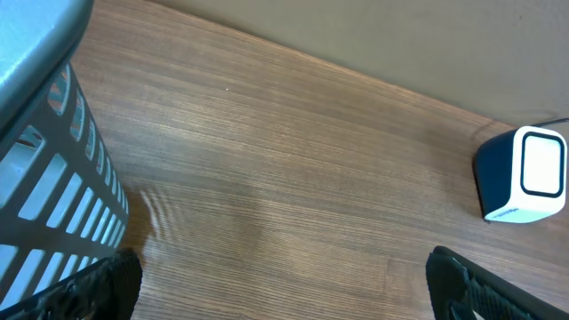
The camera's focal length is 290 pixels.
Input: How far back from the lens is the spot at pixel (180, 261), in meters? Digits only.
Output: 0.306
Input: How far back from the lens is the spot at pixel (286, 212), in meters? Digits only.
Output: 0.354
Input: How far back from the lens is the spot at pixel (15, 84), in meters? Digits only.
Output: 0.076
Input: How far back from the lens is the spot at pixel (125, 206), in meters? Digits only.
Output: 0.286
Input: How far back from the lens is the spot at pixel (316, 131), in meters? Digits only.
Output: 0.408
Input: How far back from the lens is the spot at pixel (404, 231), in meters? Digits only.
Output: 0.381
